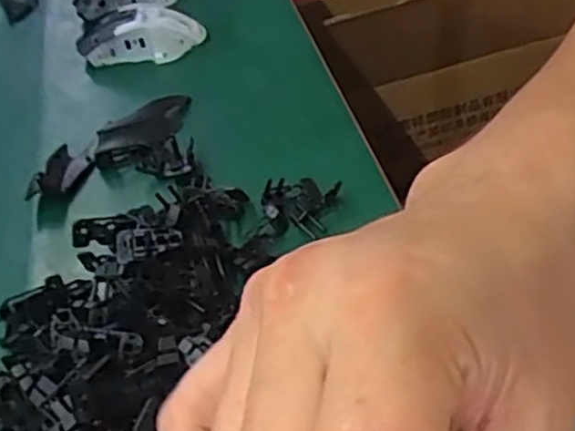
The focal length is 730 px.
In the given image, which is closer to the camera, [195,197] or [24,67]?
[195,197]

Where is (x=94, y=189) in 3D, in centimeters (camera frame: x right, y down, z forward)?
(-14.1, -1.9, 54.1)

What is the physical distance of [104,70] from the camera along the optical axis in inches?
26.05

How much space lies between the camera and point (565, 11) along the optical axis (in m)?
1.050

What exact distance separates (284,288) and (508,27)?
3.220 ft

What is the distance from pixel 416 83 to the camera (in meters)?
1.096

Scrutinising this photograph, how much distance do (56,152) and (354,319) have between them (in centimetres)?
45.9

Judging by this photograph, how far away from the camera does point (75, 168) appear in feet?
1.826

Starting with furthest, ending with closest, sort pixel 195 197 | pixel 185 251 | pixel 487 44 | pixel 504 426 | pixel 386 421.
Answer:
1. pixel 487 44
2. pixel 195 197
3. pixel 185 251
4. pixel 504 426
5. pixel 386 421

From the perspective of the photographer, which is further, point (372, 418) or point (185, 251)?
point (185, 251)

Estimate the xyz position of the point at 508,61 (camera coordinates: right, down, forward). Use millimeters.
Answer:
(338, -236, 1110)

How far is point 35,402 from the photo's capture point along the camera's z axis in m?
0.388

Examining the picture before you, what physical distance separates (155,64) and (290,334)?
540mm

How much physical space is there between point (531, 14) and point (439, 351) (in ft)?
3.276

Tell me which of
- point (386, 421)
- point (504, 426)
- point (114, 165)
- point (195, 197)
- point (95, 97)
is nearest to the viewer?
point (386, 421)

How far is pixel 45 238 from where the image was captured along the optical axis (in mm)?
505

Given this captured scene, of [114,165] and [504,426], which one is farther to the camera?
[114,165]

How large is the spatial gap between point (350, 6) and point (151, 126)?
79.6 cm

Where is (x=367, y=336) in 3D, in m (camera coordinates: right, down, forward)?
(0.016, 0.024, 0.147)

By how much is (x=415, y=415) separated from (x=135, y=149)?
1.451 feet

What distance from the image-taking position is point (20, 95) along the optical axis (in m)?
0.646

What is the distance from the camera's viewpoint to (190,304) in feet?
1.378

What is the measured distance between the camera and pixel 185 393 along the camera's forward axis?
200 millimetres
